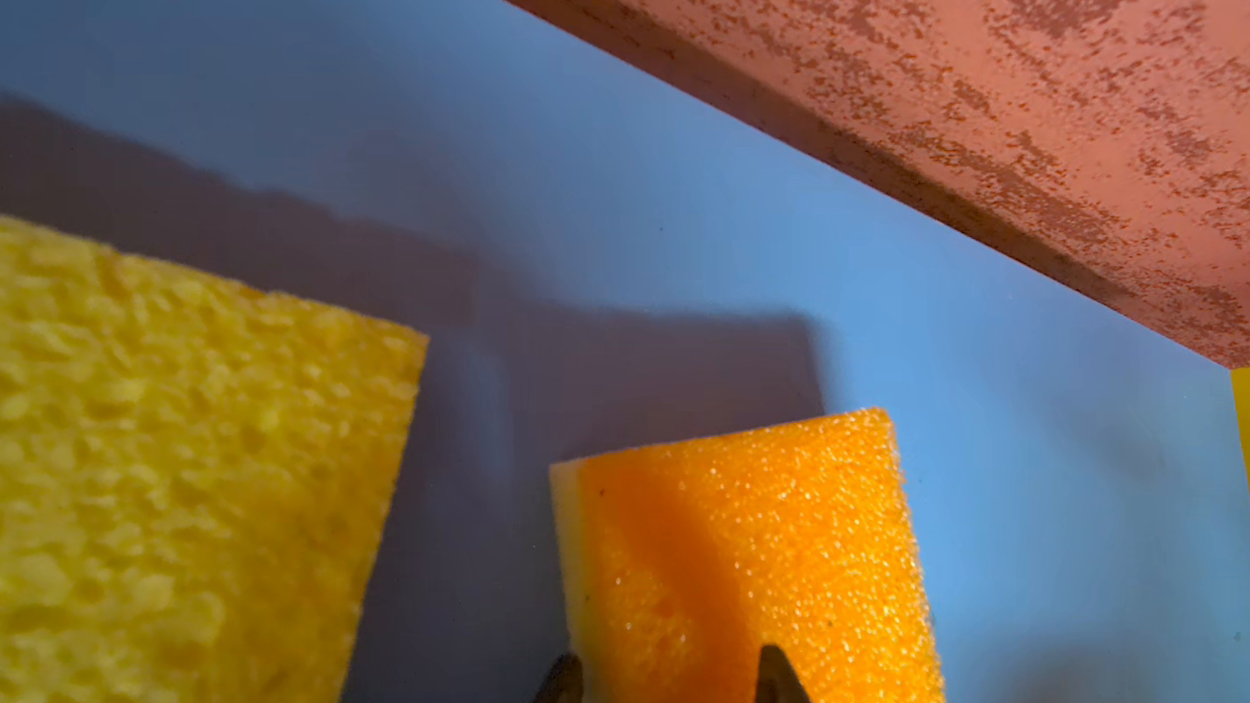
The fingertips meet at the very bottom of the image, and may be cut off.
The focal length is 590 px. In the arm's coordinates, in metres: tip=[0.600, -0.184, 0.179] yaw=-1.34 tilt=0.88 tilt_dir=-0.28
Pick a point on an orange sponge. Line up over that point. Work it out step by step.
Orange sponge: at (731, 542)
Going straight down, the gripper lands at: (671, 678)
Gap right in the picture ≈ 0.009 m
Gap up in the picture ≈ 0.020 m
Picture right, in the arm's axes = (cos(yaw), sin(yaw)) = (cos(-1.34), sin(-1.34)) = (0.229, -0.973)
Picture up, in the arm's axes = (-sin(yaw), cos(yaw)) = (0.973, 0.229)
Move = gap right × picture right + gap up × picture up = 0.009 × (0.229, -0.973) + 0.020 × (0.973, 0.229) = (0.022, -0.004) m
Target = tip + move = (0.600, -0.184) + (0.022, -0.004) = (0.622, -0.188) m
Distance to move = √(0.022² + (-0.004)²) = 0.022 m
Lined up to begin with (within 0.02 m)? 0.022 ≥ 0.02, so no
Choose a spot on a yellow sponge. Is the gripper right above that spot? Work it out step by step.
Yellow sponge: at (123, 437)
Going straight down, the gripper lands at: (671, 678)
Gap right in the picture ≈ -0.074 m
Gap up in the picture ≈ 0.032 m
Picture right, in the arm's axes = (cos(yaw), sin(yaw)) = (cos(-1.34), sin(-1.34)) = (0.229, -0.973)
Picture up, in the arm's axes = (-sin(yaw), cos(yaw)) = (0.973, 0.229)
Move = gap right × picture right + gap up × picture up = -0.074 × (0.229, -0.973) + 0.032 × (0.973, 0.229) = (0.014, 0.079) m
Target = tip + move = (0.600, -0.184) + (0.014, 0.079) = (0.614, -0.105) m
Distance to move = √(0.014² + 0.079²) = 0.080 m
Lined up (within 0.02 m)? 0.080 ≥ 0.02, so no
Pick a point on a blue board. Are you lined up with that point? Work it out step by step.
Blue board: at (134, 53)
Going straight down, the gripper lands at: (671, 678)
Gap right in the picture ≈ -0.085 m
Gap up in the picture ≈ 0.086 m
Picture right, in the arm's axes = (cos(yaw), sin(yaw)) = (cos(-1.34), sin(-1.34)) = (0.229, -0.973)
Picture up, in the arm's axes = (-sin(yaw), cos(yaw)) = (0.973, 0.229)
Move = gap right × picture right + gap up × picture up = -0.085 × (0.229, -0.973) + 0.086 × (0.973, 0.229) = (0.064, 0.102) m
Target = tip + move = (0.600, -0.184) + (0.064, 0.102) = (0.664, -0.082) m
Distance to move = √(0.064² + 0.102²) = 0.120 m
Lined up (within 0.02 m)? 0.120 ≥ 0.02, so no
